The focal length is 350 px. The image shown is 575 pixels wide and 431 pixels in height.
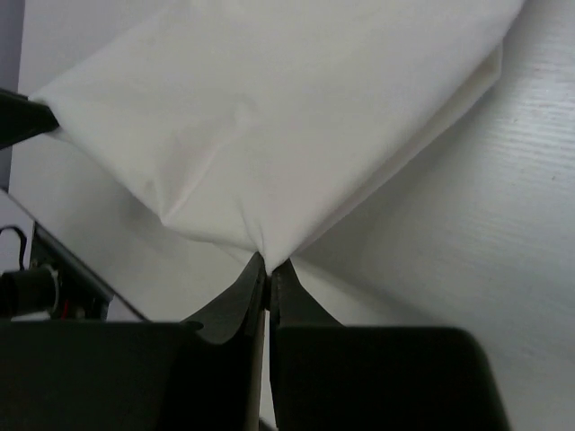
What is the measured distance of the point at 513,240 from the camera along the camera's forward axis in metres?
0.190

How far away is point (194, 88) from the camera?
234 mm

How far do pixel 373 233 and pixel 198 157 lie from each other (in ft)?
0.403

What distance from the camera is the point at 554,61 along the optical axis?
177 millimetres

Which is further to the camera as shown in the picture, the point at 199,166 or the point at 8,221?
the point at 8,221

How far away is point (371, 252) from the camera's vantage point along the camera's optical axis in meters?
0.237

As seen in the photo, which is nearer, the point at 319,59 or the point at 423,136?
the point at 423,136

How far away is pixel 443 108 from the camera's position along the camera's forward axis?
0.614 ft

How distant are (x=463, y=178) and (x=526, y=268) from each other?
0.195 feet

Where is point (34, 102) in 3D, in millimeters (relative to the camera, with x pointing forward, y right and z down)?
(228, -166, -77)

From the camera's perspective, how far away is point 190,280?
344 mm

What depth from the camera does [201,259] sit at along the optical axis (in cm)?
33.3

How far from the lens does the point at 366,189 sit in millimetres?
182

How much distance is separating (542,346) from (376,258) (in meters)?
0.100

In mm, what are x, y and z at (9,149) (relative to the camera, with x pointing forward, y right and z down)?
(635, -509, -131)

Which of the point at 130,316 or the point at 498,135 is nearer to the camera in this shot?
the point at 498,135

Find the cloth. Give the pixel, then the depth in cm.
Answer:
(269,117), 21.6 cm

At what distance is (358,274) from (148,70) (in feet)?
0.658
